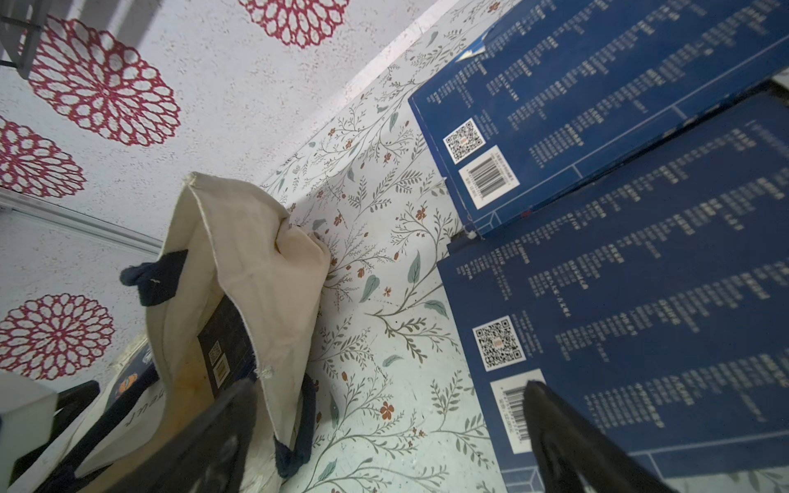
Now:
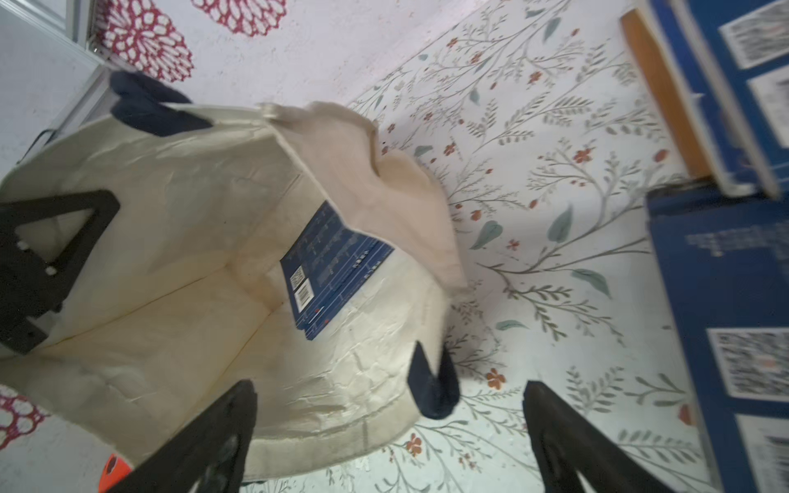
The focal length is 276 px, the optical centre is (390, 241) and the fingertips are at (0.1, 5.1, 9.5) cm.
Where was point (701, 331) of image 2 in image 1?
[470, 331]
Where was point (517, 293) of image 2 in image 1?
[394, 331]
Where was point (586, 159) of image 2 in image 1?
[423, 216]
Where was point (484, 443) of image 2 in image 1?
[385, 472]
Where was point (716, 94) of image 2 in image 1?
[450, 177]
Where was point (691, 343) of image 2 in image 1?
[466, 341]
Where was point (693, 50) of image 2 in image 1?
[437, 151]
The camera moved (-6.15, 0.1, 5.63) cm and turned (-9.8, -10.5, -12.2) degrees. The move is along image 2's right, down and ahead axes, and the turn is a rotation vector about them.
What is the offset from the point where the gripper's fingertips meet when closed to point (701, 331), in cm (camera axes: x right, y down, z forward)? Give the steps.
Same point in image 1: (470, 331)
Lens distortion: small
Corrected for the turn = (470, 331) rotated by (9.8, 10.5, 12.2) degrees = (506, 306)
Parallax in x = 506 − 701 = -195 px
Pixels from centre = 506 − 390 = 116 px
Depth = (focal length × move right − pixels from centre × move ahead) ÷ parallax = (276 × (-6.15) − 116 × 5.63) ÷ (-195) = (-1697.4 − 653.08) ÷ (-195) = -2350.48 ÷ (-195) = 12.1 cm
Right of the camera ≈ 13.6 cm
Down from the camera ≈ 3.7 cm
Offset = (right, down, depth) − fingertips = (13.6, 3.7, 12.1) − (0.1, 5.1, 9.5) = (13.5, -1.4, 2.6) cm
Between the fingers? no
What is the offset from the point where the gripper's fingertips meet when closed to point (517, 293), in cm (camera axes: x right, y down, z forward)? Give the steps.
Same point in image 1: (394, 331)
Lens distortion: small
Corrected for the turn = (394, 331) rotated by (9.8, 10.5, 12.2) degrees = (430, 286)
Parallax in x = 430 − 517 = -87 px
Pixels from centre = 430 − 390 = 40 px
Depth = (focal length × move right − pixels from centre × move ahead) ÷ parallax = (276 × (-6.15) − 40 × 5.63) ÷ (-87) = (-1697.4 − 225.2) ÷ (-87) = -1922.6 ÷ (-87) = 22.1 cm
Right of the camera ≈ 10.2 cm
Down from the camera ≈ 3.9 cm
Offset = (right, down, depth) − fingertips = (10.2, 3.9, 22.1) − (0.1, 5.1, 9.5) = (10.1, -1.2, 12.6) cm
Between the fingers? no
